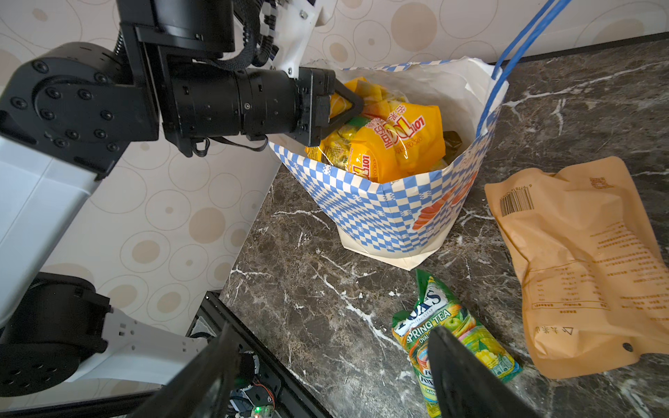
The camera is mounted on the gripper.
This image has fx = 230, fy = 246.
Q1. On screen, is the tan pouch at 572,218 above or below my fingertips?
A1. above

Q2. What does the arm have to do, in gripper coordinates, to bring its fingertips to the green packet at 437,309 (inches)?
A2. 5.6 inches right, then 6.8 inches down, then 6.3 inches forward

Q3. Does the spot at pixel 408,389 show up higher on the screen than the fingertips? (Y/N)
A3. N

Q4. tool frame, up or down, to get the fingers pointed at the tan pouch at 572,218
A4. down

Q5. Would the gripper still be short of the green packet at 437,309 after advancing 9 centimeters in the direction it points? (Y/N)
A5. Y

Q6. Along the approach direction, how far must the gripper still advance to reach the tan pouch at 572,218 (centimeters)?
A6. 19.6 centimeters

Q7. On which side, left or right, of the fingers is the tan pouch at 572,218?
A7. right

